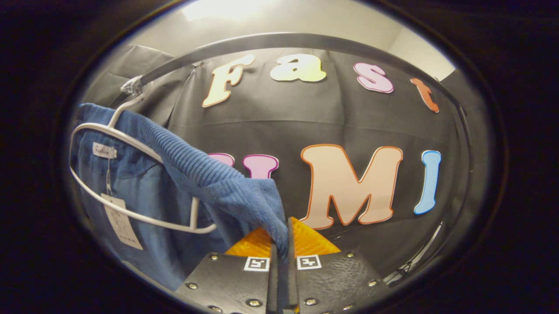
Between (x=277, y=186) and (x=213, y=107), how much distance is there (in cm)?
50.0

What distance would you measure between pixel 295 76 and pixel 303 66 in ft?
0.326

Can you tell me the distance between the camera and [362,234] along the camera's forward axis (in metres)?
0.354

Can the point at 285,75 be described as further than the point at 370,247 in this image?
Yes

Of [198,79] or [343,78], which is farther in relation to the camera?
[198,79]

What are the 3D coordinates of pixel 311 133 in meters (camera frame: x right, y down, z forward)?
(0.097, -0.099, 0.427)

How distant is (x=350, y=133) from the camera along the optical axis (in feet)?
1.346

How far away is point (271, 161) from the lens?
44.2cm

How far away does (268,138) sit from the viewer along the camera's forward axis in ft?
1.507

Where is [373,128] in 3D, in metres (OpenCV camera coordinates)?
(0.325, -0.128, 0.399)

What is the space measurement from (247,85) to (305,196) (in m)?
0.587

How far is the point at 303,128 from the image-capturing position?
1.428ft

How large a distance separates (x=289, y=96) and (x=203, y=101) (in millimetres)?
454

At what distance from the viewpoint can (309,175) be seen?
1.343ft

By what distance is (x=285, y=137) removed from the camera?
1.457ft

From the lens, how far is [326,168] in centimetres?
38.8

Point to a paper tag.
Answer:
(120, 222)

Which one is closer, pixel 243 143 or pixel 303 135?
pixel 303 135
